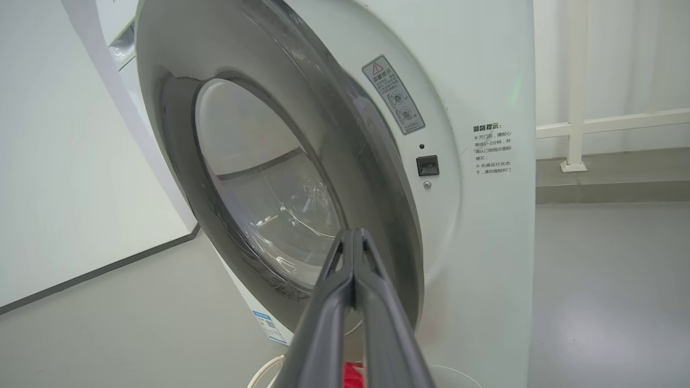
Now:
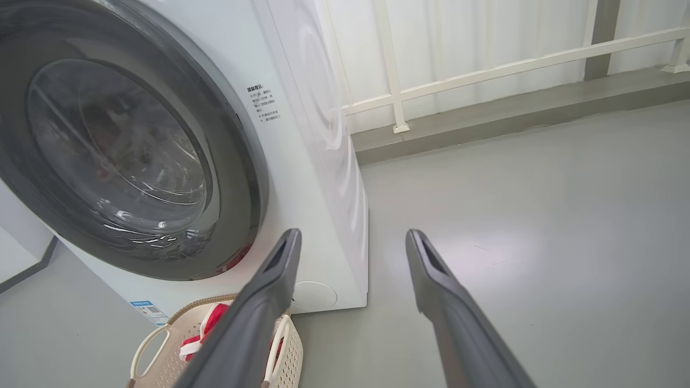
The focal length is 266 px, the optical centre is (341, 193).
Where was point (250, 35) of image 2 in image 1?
[510, 52]
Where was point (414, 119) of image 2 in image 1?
[591, 155]
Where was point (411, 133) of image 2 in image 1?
[588, 175]
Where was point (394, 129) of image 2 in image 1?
[564, 166]
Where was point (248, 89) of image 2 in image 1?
[474, 128]
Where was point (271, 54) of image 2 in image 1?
[532, 81]
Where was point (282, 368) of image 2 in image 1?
out of view
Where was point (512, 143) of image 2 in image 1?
out of view
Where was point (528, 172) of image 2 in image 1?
out of view
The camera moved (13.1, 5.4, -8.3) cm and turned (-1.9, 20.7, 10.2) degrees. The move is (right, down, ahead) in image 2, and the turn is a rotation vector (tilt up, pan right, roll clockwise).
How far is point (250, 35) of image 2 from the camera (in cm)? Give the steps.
In image 1: (510, 52)
Lens distortion: small
Corrected for the turn = (510, 52) rotated by (1.9, -20.7, -10.2) degrees = (374, 42)
Shift in x = 374 - 250 = 124 px
Pixels from centre = 374 - 341 = 33 px
Depth = (focal length · move right - pixels from centre · move ahead) / shift = (266 · 13.1 - 33 · (-8.3)) / 124 = (3484.6 - (-273.9)) / 124 = 3758.5 / 124 = 30.3 cm
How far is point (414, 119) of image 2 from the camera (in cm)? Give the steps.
In image 1: (591, 155)
Lens distortion: too large to triangulate
Depth by eye ≈ 122.9 cm
